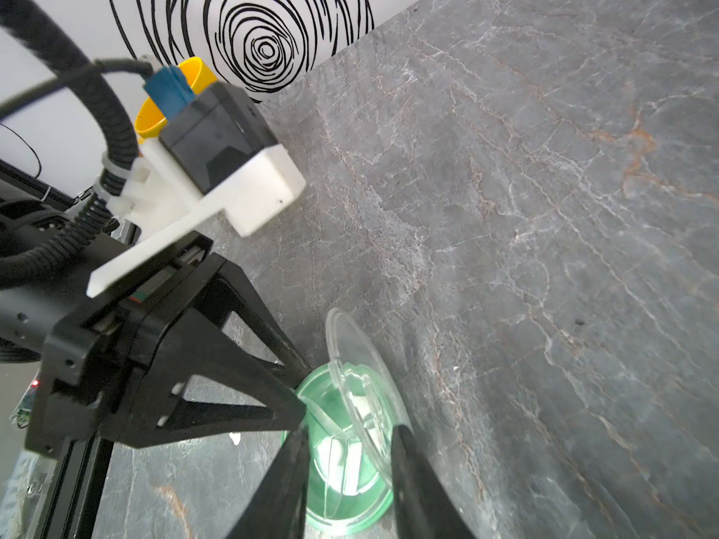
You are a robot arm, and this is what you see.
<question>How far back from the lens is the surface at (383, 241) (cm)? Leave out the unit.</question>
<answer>21.7</answer>
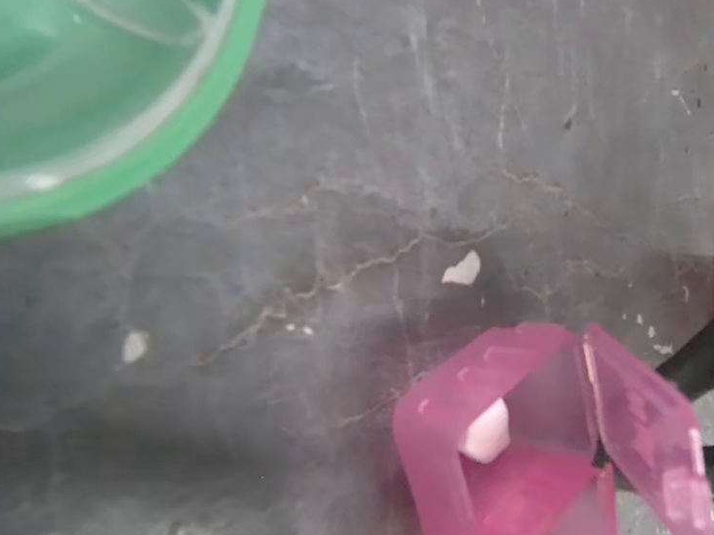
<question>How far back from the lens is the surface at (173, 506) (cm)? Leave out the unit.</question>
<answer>9.4</answer>
